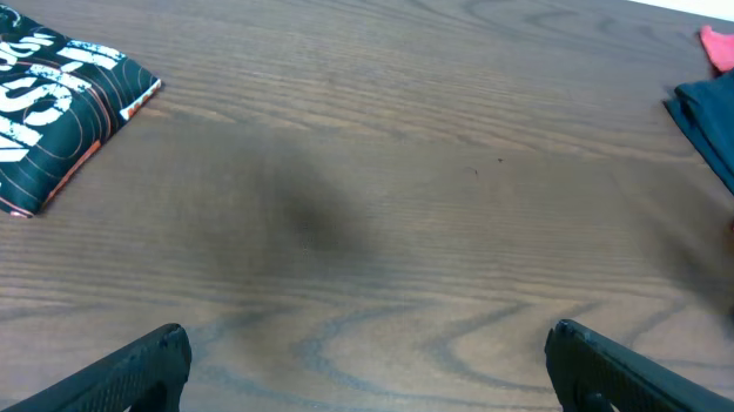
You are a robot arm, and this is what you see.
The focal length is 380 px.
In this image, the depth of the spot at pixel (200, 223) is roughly 13.0 inches.
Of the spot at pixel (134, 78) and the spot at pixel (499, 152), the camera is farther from the spot at pixel (499, 152).
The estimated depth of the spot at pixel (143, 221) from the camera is 12.6 inches.
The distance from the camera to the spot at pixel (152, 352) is 3.1 inches.
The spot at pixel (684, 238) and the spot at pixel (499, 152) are 9.5 inches apart.
